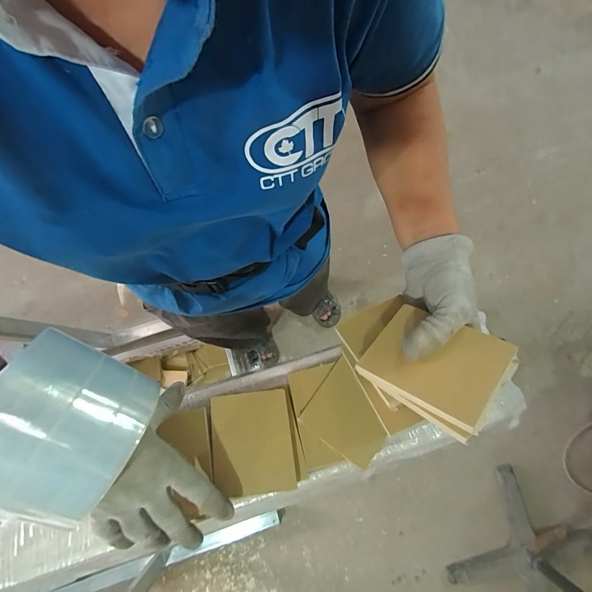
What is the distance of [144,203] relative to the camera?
23.3cm

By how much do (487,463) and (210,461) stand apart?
1144 millimetres

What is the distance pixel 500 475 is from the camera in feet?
3.63

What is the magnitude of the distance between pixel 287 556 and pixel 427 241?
3.994 ft

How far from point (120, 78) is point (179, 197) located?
7.7cm

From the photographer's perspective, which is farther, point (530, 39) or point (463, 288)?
point (530, 39)

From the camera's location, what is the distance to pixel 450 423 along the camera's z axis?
23.4cm

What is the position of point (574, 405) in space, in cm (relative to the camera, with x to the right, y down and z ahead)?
(101.4, 39.7, 117.5)

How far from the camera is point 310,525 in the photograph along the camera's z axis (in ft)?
3.70

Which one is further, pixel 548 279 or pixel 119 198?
pixel 548 279

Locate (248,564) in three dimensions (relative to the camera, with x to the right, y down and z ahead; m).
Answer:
(-0.153, 0.882, 1.104)

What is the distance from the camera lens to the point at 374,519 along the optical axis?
3.686 feet

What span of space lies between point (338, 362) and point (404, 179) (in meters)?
0.20

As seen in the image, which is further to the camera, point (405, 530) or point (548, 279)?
point (548, 279)

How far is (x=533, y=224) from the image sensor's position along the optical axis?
1.33 meters

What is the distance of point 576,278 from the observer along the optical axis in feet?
4.12

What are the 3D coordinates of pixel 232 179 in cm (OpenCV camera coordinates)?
(-4.4, -8.2, 24.4)

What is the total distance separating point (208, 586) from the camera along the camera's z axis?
1098 millimetres

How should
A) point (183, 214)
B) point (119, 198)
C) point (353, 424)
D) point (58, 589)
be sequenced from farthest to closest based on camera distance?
point (58, 589) > point (353, 424) > point (183, 214) > point (119, 198)

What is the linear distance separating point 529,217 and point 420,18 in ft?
4.62

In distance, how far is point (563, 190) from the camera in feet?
4.35

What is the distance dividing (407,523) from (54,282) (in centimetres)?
153.9

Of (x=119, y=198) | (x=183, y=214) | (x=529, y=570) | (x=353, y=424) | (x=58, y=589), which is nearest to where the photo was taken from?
(x=119, y=198)
